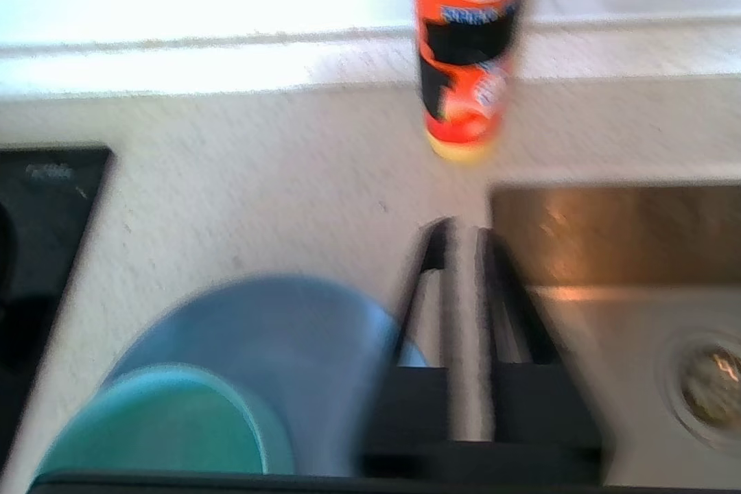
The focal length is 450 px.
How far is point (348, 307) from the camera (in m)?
0.28
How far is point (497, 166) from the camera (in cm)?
33.5
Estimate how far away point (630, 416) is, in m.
0.43
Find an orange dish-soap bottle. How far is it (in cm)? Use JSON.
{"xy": [465, 29], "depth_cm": 23.5}
